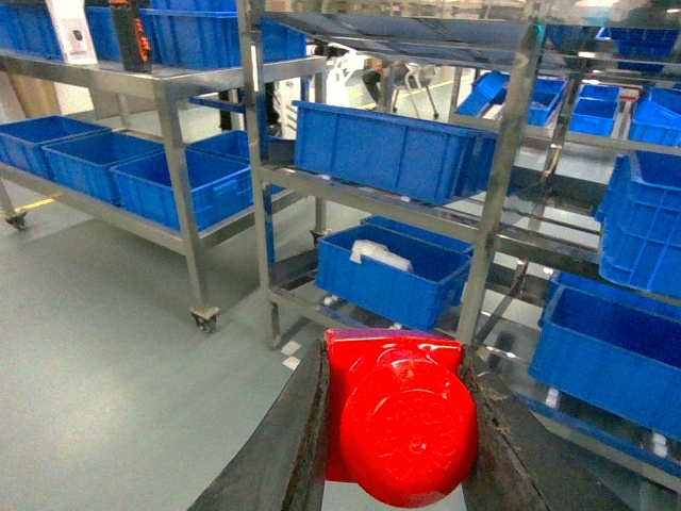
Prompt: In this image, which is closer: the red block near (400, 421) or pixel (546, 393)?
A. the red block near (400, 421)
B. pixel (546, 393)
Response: A

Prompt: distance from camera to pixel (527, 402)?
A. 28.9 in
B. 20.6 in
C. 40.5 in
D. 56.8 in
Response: C

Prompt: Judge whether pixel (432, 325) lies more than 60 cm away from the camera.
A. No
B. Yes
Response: B

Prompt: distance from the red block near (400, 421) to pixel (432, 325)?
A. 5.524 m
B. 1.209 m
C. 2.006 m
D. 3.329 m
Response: B

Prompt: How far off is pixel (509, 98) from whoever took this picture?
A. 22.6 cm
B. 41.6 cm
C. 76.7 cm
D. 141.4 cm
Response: C

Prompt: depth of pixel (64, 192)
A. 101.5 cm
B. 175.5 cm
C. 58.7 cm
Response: B

